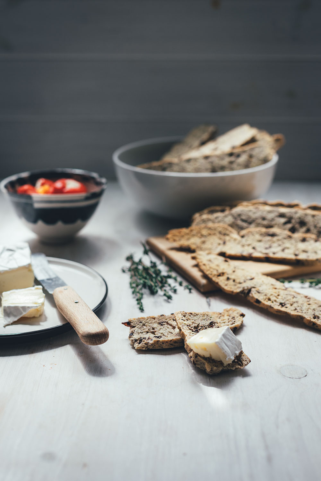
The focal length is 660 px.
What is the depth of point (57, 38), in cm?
116.8
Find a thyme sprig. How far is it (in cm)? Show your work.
Location: (151, 278)
Edge pixels: (125, 259), (190, 292)
Apparent size = √((190 - 125)² + (292 - 259)²) = 73 px
True size ≈ 8.5 cm
Depth = focal length × true size / apparent size = 660 × 8.5 / 73 = 76.8 cm
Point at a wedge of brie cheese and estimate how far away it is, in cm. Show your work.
Location: (216, 344)
Edge pixels: (186, 340), (241, 348)
Apparent size = √((241 - 186)² + (348 - 340)²) = 56 px
True size ≈ 5.1 cm
Depth = focal length × true size / apparent size = 660 × 5.1 / 56 = 60.1 cm
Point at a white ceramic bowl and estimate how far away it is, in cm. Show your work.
Location: (183, 184)
Edge pixels: (117, 174), (267, 189)
Apparent size = √((267 - 117)² + (189 - 174)²) = 151 px
True size ≈ 21.0 cm
Depth = focal length × true size / apparent size = 660 × 21.0 / 151 = 91.8 cm
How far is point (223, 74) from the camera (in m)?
1.189
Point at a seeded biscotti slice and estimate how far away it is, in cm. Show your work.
Location: (217, 161)
Edge pixels: (138, 166), (273, 154)
Apparent size = √((273 - 138)² + (166 - 154)²) = 136 px
True size ≈ 19.2 cm
Depth = focal length × true size / apparent size = 660 × 19.2 / 136 = 93.2 cm
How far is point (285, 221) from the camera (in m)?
0.861
